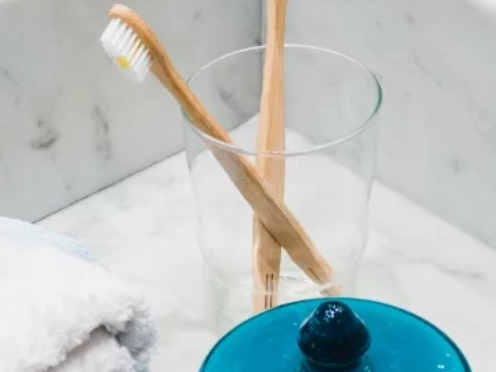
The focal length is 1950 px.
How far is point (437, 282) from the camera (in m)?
0.89
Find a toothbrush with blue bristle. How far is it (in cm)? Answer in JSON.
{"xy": [270, 110], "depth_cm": 82.4}
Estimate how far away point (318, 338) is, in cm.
69.8
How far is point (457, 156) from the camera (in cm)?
89.6
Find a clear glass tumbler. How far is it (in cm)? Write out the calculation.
Location: (308, 161)
Endpoints: (235, 323), (314, 48)
Apparent size = sqrt((314 - 235)**2 + (323 - 48)**2) = 286 px
True size ~ 12.9 cm
Distance = focal length * true size / apparent size = 1950 * 12.9 / 286 = 88.0 cm
